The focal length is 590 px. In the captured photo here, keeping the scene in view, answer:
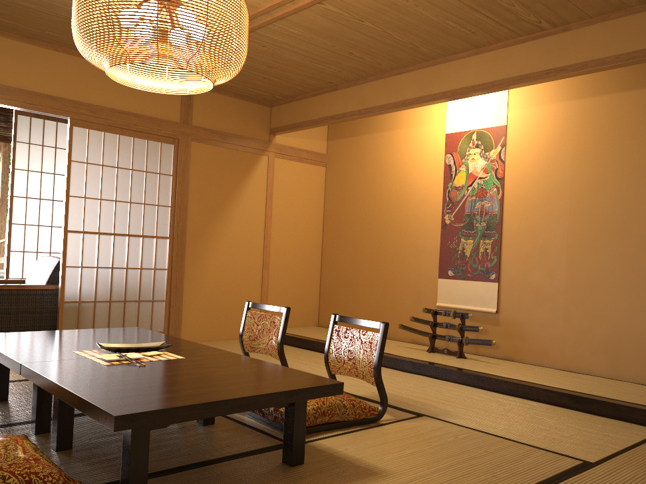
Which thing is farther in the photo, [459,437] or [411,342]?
[411,342]

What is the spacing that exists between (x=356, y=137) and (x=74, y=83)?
9.48 ft

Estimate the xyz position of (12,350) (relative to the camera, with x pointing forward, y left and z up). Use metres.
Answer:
(2.88, 1.51, -0.53)

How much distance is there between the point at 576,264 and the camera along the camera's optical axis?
460 centimetres

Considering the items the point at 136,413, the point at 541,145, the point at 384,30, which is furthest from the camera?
the point at 541,145

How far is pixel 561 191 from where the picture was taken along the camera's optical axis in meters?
4.73

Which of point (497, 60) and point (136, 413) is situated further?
point (497, 60)

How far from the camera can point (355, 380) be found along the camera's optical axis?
14.0 ft

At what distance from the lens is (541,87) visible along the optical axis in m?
4.92

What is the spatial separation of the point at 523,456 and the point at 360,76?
3568 mm

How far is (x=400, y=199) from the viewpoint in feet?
19.6

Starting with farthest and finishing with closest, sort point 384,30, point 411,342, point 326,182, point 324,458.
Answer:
1. point 326,182
2. point 411,342
3. point 384,30
4. point 324,458

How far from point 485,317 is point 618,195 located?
1496mm

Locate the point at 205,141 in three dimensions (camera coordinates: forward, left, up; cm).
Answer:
(578, 114, 98)

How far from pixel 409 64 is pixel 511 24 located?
1050 millimetres

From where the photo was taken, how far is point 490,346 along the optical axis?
16.8ft

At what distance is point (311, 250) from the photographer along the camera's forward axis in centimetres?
672

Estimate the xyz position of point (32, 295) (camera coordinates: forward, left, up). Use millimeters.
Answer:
(5063, 2489, -459)

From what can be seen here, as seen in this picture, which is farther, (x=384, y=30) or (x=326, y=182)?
(x=326, y=182)

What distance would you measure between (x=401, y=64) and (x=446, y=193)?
1330 millimetres

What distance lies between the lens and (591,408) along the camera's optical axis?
363 cm

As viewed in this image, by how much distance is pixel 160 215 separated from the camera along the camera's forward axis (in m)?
9.08

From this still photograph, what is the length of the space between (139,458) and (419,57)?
12.2 feet
